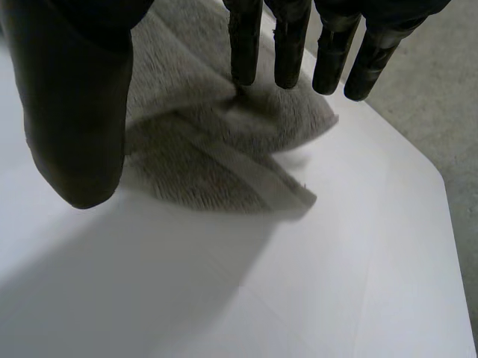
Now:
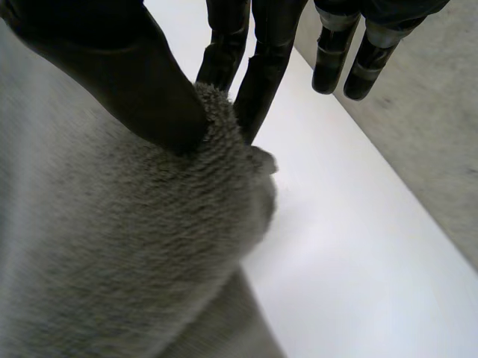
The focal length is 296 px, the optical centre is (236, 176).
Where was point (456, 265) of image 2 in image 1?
[398, 140]
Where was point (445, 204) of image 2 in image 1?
[378, 88]
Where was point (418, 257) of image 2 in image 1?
[366, 134]
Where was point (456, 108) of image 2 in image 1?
out of view
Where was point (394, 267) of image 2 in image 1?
[347, 142]
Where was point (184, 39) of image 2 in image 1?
out of view
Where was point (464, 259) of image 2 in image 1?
[403, 136]
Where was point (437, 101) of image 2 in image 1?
out of view
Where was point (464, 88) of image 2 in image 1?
out of view
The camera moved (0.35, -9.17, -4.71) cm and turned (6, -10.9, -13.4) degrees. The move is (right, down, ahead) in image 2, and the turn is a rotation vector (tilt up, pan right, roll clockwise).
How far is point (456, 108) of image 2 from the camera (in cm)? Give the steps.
Same point in image 1: out of view, so can't triangulate
Depth ≈ 53.1 cm
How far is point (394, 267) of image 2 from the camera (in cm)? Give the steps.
Same point in image 1: (347, 142)
Lens distortion: small
Without the rotation = (347, 142) rotated by (-6, 10.9, 13.4) degrees = (418, 207)
Disparity in y = 207 − 267 = -60 px
Pixels from centre = 207 − 176 = 31 px
Depth = (focal length × move down − pixels from centre × move ahead) / disparity = (296 × (-9.17) − 31 × (-4.71)) / (-60) = (-2714.32 − (-146.01)) / (-60) = -2568.31 / (-60) = 42.8 cm
